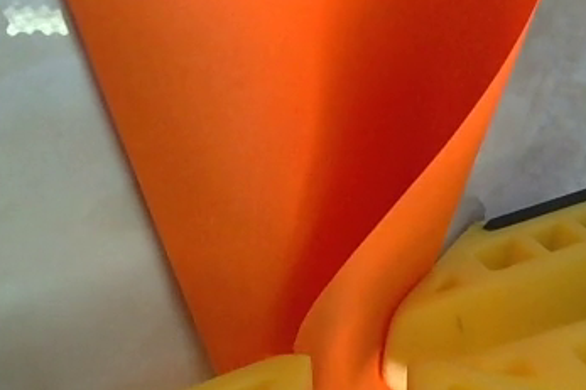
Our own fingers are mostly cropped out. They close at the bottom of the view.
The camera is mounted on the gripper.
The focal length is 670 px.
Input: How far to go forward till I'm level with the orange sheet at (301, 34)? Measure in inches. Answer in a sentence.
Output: Depth-wise, along the approach, the orange sheet at (301, 34) lies in front of the fingers by 0.8 in.
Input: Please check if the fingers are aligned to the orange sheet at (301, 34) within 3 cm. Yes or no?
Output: no
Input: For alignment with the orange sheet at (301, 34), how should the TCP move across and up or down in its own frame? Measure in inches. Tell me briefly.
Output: You'd move 0.3 in to the left and 1.8 in up.
